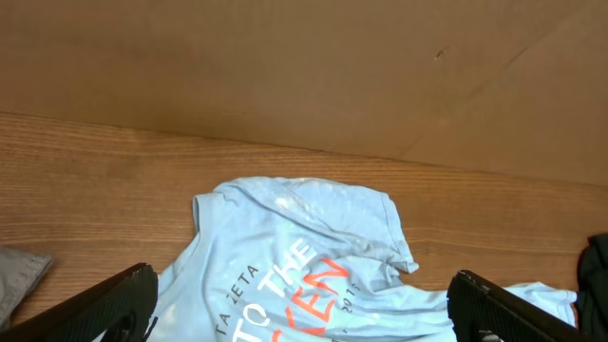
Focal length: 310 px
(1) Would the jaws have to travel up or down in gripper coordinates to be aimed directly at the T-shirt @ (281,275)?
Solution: down
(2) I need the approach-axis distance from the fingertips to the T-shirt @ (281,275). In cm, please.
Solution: roughly 23.3 cm
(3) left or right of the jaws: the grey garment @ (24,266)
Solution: left
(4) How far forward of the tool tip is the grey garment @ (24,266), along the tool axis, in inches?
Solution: roughly 5.6 in
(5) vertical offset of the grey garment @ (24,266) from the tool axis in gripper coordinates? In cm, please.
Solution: down: 12.8 cm
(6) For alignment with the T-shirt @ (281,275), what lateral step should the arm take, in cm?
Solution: left: 3.2 cm
